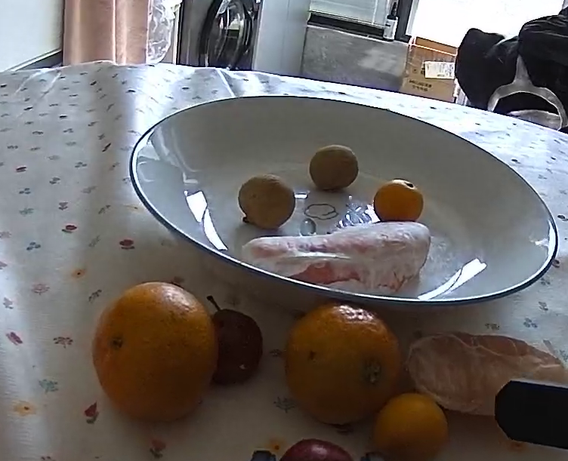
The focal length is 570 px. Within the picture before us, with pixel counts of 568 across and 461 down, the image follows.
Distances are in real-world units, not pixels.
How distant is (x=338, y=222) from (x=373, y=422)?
12.6 centimetres

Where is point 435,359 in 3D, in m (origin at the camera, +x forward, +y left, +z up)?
(0.183, -0.052, -0.043)

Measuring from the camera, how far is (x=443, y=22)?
265.5 centimetres

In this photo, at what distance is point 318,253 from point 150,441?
0.102m

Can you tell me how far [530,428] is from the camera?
133 millimetres

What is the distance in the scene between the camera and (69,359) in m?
0.193

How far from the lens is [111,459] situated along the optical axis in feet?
0.519

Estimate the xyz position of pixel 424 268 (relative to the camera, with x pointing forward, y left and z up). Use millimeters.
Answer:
(260, -66, -17)

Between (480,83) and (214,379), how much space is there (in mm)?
1153

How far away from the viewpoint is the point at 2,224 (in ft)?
0.867

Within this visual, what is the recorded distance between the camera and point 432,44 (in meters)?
2.412

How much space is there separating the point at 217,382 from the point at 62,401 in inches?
2.18

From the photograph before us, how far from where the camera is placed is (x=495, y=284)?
22.4 centimetres

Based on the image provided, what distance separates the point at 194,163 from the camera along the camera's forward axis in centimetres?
29.2

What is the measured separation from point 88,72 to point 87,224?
0.919 ft

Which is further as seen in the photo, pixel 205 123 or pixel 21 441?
pixel 205 123

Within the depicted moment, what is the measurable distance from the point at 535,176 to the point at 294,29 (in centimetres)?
235.5

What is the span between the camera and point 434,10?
264.5cm

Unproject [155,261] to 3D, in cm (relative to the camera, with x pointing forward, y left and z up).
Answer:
(23.6, 5.5, -1.2)

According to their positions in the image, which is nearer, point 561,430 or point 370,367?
point 561,430

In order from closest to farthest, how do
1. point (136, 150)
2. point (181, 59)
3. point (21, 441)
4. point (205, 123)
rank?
point (21, 441) < point (136, 150) < point (205, 123) < point (181, 59)

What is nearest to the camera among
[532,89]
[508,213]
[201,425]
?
[201,425]
